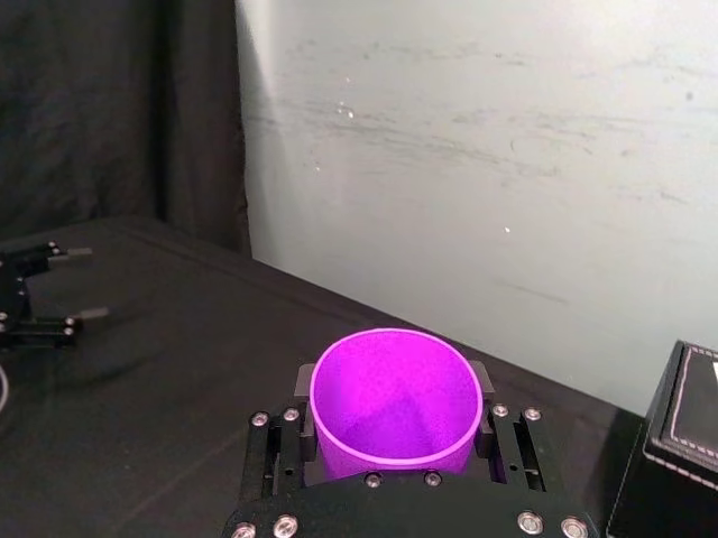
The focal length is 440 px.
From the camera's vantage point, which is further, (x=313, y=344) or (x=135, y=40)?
(x=135, y=40)

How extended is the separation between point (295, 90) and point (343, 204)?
0.24 m

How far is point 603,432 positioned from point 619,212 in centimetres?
32.4

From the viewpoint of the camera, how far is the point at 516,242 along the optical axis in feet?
2.22

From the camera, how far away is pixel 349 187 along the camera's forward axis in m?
0.85

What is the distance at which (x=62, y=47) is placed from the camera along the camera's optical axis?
0.67 m

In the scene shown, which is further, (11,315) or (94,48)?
(94,48)

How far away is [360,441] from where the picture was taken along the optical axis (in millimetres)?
196

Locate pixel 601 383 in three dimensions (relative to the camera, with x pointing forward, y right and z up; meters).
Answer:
(0.665, 0.362, -0.164)

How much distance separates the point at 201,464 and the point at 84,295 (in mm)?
339

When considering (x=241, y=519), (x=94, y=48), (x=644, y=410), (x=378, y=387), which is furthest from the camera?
(x=94, y=48)

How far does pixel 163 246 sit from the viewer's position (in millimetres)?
696

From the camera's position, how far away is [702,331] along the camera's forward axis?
0.56 m

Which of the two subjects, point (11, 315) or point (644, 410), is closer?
point (11, 315)

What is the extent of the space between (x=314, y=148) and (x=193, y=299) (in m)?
0.45

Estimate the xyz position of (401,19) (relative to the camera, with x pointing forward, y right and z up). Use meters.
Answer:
(0.672, 0.058, 0.393)

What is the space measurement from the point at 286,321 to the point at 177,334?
11.9 cm

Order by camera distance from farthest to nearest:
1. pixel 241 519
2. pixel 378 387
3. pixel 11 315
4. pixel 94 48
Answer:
pixel 94 48
pixel 11 315
pixel 378 387
pixel 241 519

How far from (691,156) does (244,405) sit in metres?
0.56

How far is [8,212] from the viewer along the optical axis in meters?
0.70

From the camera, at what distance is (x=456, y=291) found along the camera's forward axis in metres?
0.78

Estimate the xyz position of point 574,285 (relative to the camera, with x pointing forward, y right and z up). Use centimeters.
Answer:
(64.1, 30.8, -1.3)

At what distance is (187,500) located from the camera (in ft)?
0.99
